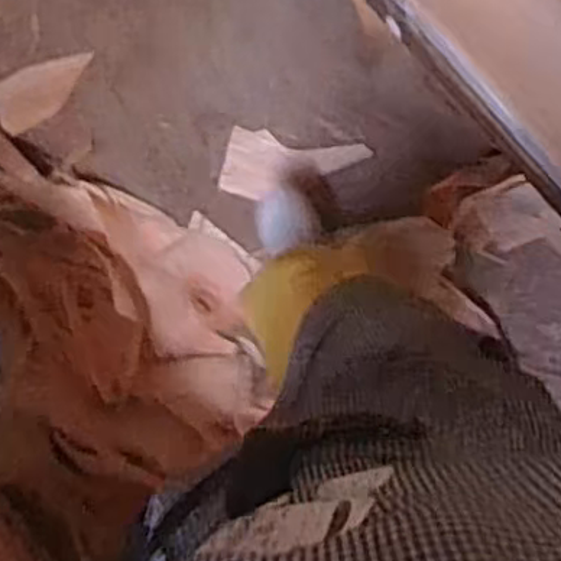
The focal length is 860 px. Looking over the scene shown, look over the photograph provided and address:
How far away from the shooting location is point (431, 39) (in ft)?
2.134

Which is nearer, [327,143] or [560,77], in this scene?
[560,77]

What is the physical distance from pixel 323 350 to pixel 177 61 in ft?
2.694

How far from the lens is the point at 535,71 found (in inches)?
25.70

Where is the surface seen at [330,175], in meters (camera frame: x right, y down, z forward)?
(0.082, -0.173, 1.401)

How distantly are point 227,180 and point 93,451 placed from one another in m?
0.470

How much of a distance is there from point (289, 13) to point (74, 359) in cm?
66.4

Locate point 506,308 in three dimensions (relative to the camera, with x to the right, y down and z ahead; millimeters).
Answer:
(365, 42, 1408)

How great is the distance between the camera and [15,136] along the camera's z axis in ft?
4.720

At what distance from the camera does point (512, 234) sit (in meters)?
1.380

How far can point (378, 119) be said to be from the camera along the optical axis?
4.574 ft

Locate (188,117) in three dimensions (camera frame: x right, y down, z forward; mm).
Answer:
(-154, -273, 1421)

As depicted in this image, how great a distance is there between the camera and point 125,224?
4.662 feet

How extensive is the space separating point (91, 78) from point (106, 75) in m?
0.025

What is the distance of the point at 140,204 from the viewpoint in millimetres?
1427

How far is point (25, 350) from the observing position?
4.518 ft

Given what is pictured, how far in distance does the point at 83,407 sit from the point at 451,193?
26.47 inches

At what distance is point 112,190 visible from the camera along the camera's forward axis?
1.430 metres

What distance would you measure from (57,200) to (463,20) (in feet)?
3.046
